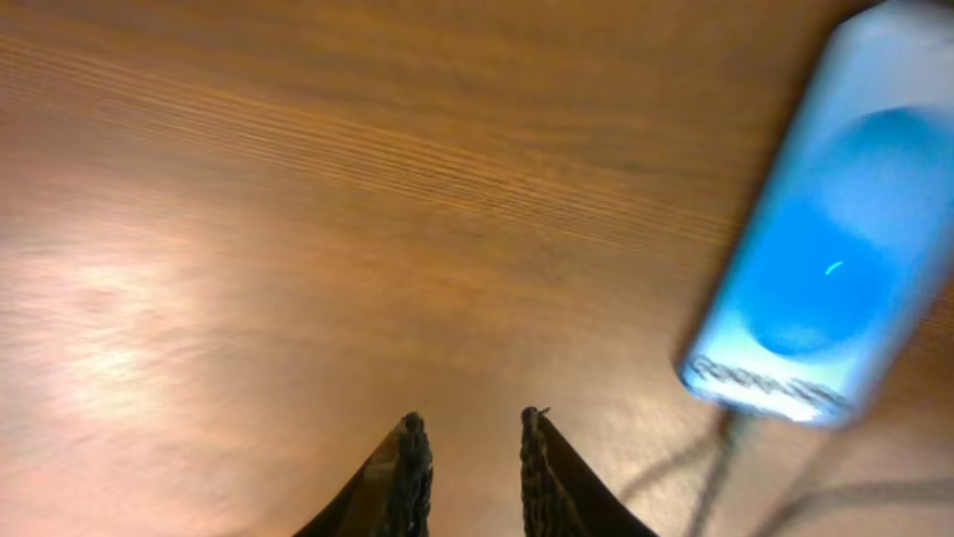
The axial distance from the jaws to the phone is 9.2 cm.
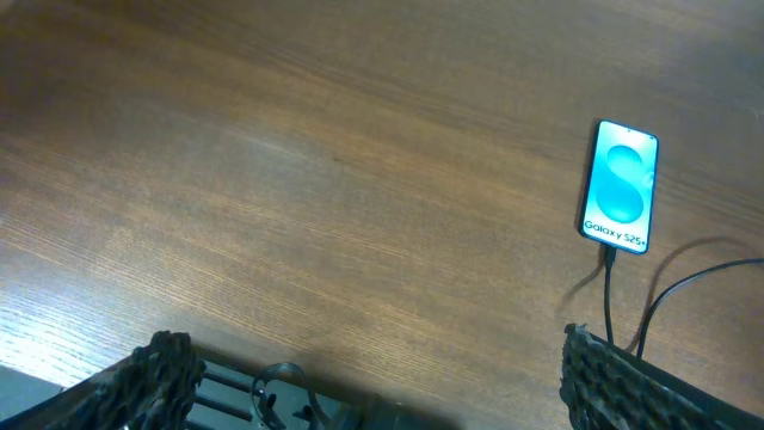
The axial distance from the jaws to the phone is 31.8 cm.
